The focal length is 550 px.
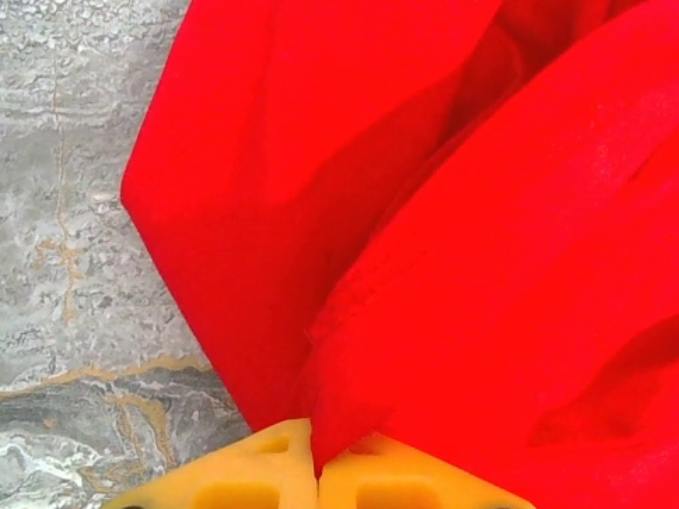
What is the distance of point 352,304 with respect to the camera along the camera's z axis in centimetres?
10.6

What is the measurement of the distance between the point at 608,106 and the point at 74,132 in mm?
116

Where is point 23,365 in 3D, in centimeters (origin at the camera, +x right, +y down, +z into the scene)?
(-7.5, 2.6, 12.6)

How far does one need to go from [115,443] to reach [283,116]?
0.283 ft

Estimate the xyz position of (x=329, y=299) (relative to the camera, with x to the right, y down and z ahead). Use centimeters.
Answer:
(-0.2, 0.9, 10.9)

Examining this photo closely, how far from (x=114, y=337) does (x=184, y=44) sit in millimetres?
69

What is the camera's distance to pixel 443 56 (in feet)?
0.387

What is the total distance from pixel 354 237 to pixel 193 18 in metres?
0.056

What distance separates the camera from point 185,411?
0.130 m

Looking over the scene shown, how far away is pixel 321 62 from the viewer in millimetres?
112

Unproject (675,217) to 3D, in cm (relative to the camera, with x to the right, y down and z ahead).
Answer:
(7.3, -0.8, 12.3)

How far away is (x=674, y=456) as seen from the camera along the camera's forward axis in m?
0.121

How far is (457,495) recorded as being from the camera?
68 mm

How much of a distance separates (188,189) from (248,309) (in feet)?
0.092

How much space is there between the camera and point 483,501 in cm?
6.6

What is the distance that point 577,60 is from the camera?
0.347 feet

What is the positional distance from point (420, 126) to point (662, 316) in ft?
0.227

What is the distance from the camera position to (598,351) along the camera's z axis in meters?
0.126
